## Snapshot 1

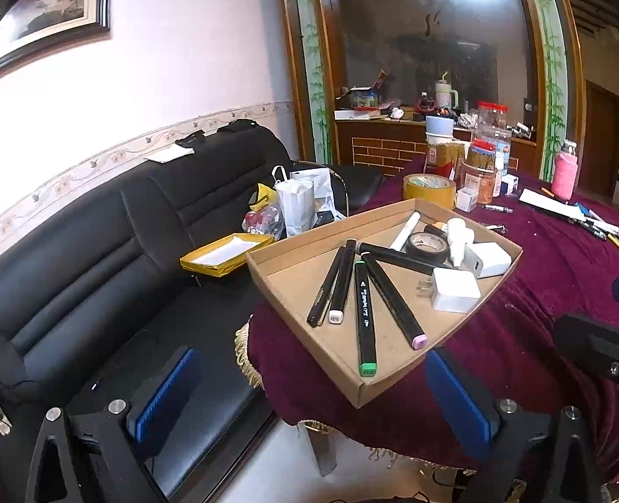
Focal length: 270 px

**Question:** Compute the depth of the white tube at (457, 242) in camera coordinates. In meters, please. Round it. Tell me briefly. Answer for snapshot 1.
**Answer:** Estimated at 0.31 meters.

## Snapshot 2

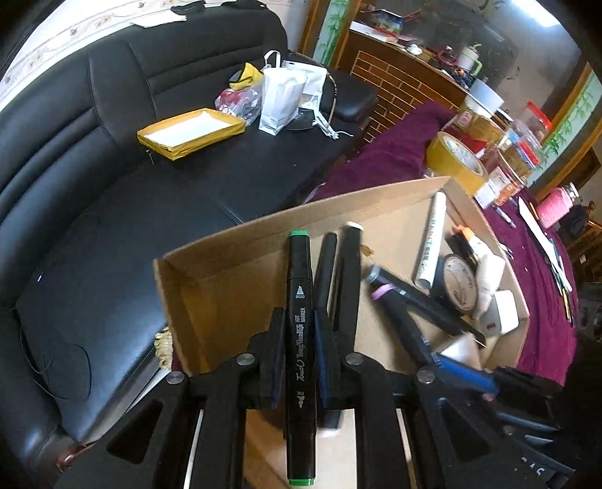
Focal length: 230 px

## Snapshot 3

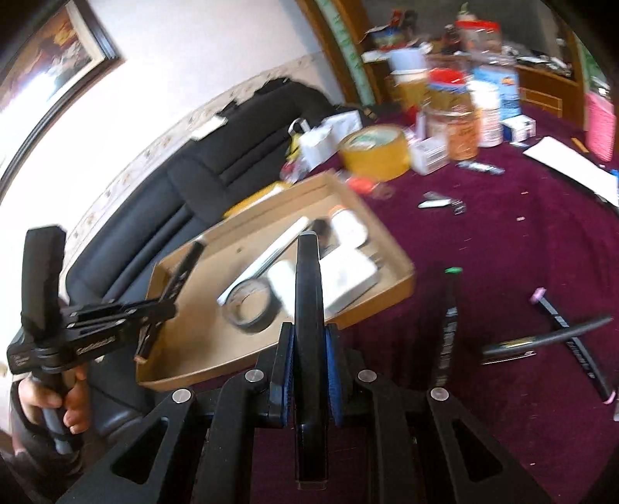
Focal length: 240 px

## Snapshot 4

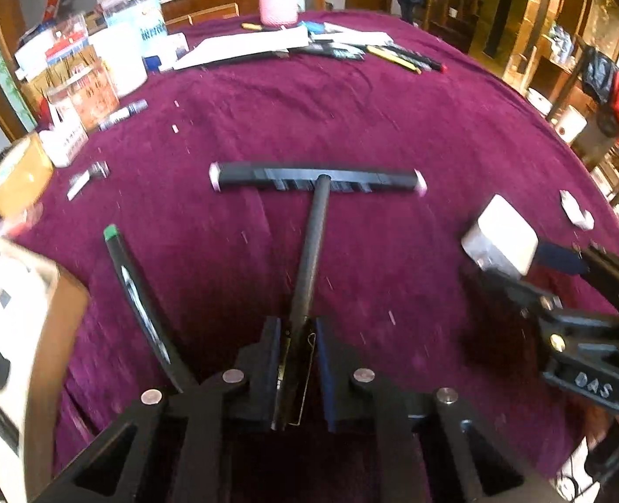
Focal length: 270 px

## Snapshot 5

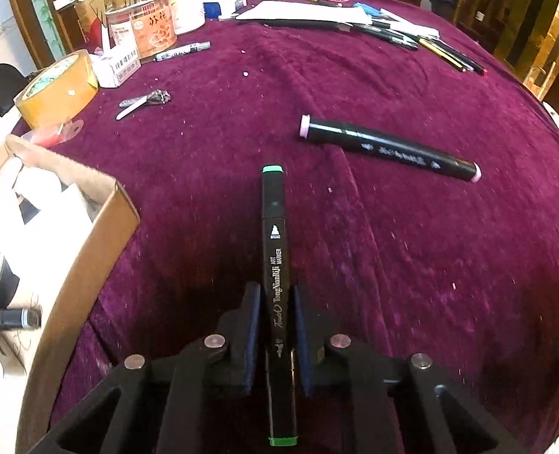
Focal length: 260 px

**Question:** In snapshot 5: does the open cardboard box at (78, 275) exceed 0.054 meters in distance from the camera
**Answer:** Yes.

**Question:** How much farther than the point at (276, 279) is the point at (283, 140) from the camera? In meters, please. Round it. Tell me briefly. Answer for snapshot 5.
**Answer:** Around 0.06 meters, I think.

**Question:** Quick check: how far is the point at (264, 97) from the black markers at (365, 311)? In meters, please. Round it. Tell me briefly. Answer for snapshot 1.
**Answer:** Estimated: 1.83 meters.

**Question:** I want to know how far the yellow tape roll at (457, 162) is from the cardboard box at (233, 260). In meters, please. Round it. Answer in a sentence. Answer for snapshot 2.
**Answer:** The distance is about 0.30 meters.

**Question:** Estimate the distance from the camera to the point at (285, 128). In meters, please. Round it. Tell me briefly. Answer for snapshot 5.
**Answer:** Approximately 0.19 meters.

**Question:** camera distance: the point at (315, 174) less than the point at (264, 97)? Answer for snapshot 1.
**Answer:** Yes.

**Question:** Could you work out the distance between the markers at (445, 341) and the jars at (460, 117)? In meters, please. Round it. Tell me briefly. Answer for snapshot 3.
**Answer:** Somewhere around 0.29 meters.

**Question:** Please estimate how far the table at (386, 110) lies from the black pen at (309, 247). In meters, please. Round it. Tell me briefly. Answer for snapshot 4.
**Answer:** About 0.19 meters.

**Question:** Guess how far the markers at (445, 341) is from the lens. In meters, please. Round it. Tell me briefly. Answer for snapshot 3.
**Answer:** Somewhere near 0.15 meters.

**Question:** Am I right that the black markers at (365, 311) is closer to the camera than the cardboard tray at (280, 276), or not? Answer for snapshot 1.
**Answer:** Yes.

